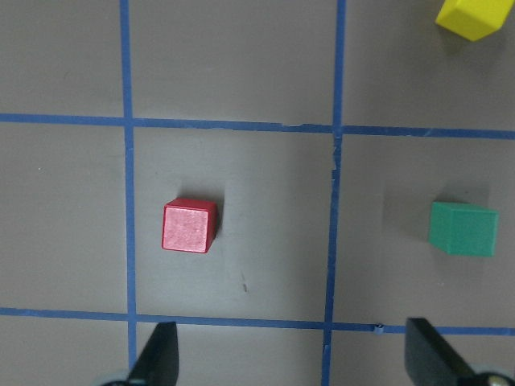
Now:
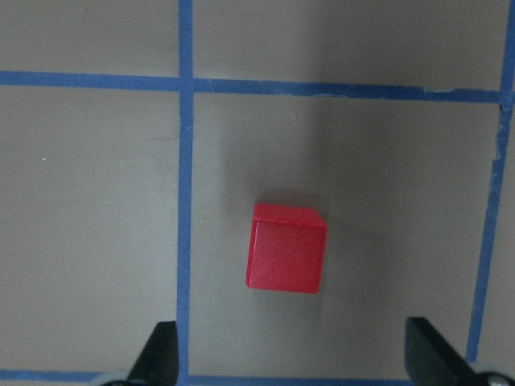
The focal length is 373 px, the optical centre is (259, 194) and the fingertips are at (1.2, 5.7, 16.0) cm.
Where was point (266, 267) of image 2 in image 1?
[174, 236]
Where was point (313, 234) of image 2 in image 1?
[204, 215]
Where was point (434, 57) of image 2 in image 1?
[288, 104]
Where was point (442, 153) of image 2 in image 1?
[296, 165]
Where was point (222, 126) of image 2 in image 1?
[152, 148]
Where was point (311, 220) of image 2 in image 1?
[204, 207]
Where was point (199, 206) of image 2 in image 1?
[139, 199]
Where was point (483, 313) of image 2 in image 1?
[335, 275]
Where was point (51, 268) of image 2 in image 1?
[44, 241]
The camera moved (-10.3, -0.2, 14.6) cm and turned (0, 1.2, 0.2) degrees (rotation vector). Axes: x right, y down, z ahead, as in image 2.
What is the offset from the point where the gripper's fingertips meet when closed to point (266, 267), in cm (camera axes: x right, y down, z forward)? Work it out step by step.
In image 1: (174, 236)
Lens distortion: small
Corrected for the turn = (174, 236) rotated by (0, -1.2, -0.2) degrees = (166, 237)
Disparity in x = 166 - 266 = -100 px
Pixels from centre = 166 - 259 = -93 px
Depth = (focal length * move right - pixels from centre * move ahead) / disparity = (373 * (-10.3) - (-93) * 14.6) / (-100) = (-3841.9 - (-1357.8)) / (-100) = -2484.1 / (-100) = 24.8 cm
Right of the camera = (x - centre x) * depth / focal length = (266 - 259) * 24.8 / 373 = 0.5 cm
Down from the camera = (y - centre y) * depth / focal length = (267 - 194) * 24.8 / 373 = 4.9 cm
From the fingertips = (right, down, depth) - fingertips = (0.5, 4.9, 24.8) - (1.2, 5.7, 16.0) = (-0.7, -0.8, 8.8) cm
Between the fingers? no
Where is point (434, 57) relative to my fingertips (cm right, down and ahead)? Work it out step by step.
In image 1: (288, 104)
Lens distortion: small
Corrected for the turn = (288, 104) rotated by (0, -1.2, -0.2) degrees = (280, 104)
Disparity in x = 280 - 434 = -154 px
Pixels from centre = 280 - 259 = 21 px
Depth = (focal length * move right - pixels from centre * move ahead) / disparity = (373 * (-10.3) - 21 * 14.6) / (-154) = (-3841.9 - 306.6) / (-154) = -4148.5 / (-154) = 26.9 cm
Right of the camera = (x - centre x) * depth / focal length = (434 - 259) * 26.9 / 373 = 12.6 cm
Down from the camera = (y - centre y) * depth / focal length = (57 - 194) * 26.9 / 373 = -9.9 cm
From the fingertips = (right, down, depth) - fingertips = (12.6, -9.9, 26.9) - (1.2, 5.7, 16.0) = (11.4, -15.6, 10.9) cm
Between the fingers? no
